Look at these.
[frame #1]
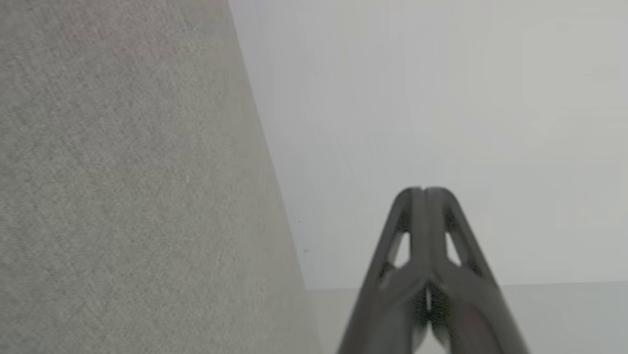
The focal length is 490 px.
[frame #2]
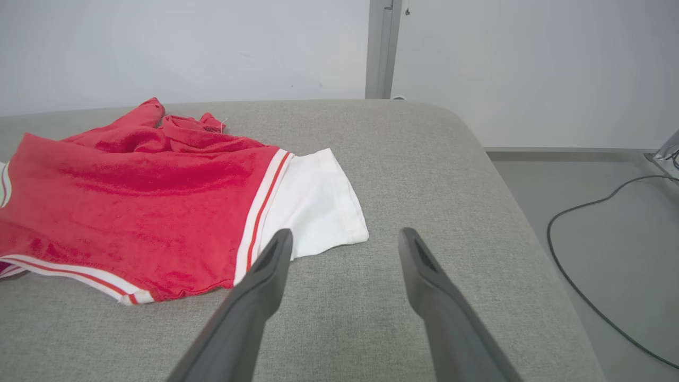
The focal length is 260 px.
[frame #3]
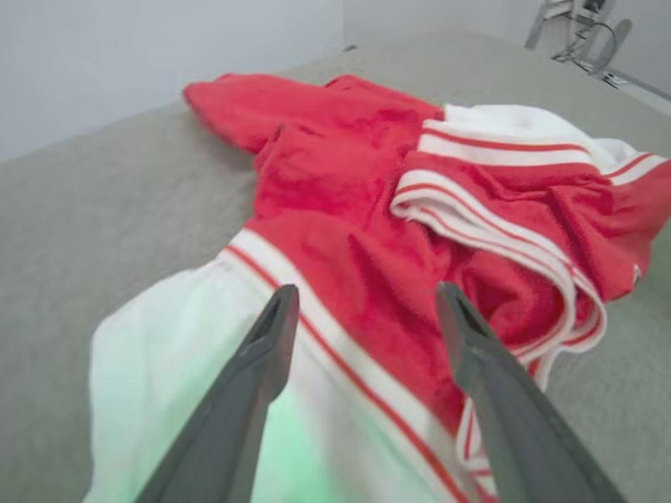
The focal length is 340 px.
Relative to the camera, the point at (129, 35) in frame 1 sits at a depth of 26.2 centimetres.
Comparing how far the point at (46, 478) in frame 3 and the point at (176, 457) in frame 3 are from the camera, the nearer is the point at (176, 457) in frame 3.
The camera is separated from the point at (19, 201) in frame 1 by 20.2 centimetres.
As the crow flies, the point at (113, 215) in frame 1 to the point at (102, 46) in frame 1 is 7.7 centimetres.
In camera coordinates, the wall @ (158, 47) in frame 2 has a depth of 52.2 centimetres.
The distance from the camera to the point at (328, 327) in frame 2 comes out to 21.0 centimetres.
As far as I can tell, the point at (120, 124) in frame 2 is 34.6 centimetres from the camera.
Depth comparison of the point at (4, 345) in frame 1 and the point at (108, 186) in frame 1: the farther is the point at (108, 186) in frame 1.
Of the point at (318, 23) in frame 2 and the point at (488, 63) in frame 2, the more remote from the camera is the point at (488, 63) in frame 2.
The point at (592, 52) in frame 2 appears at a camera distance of 59.8 centimetres.
